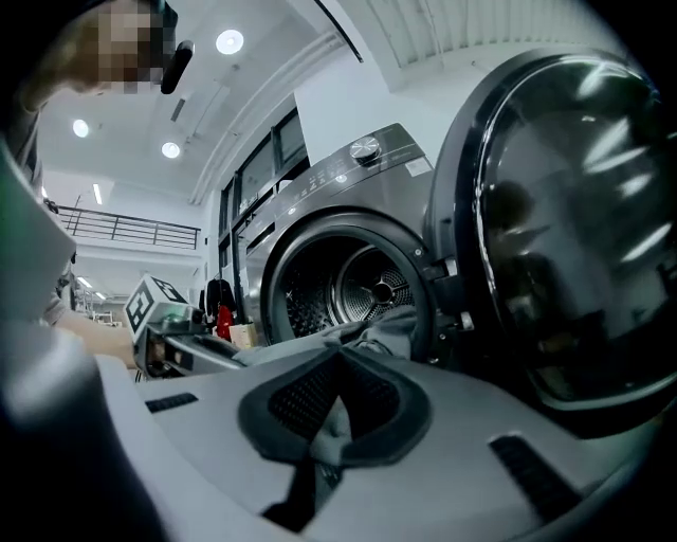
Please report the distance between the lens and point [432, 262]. 198 millimeters.
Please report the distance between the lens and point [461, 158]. 132 millimeters.
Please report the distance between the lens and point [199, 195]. 3863 millimeters.
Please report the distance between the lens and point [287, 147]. 2601 millimeters.
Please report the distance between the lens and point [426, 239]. 231 millimeters.
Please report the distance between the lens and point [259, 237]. 458 millimeters.
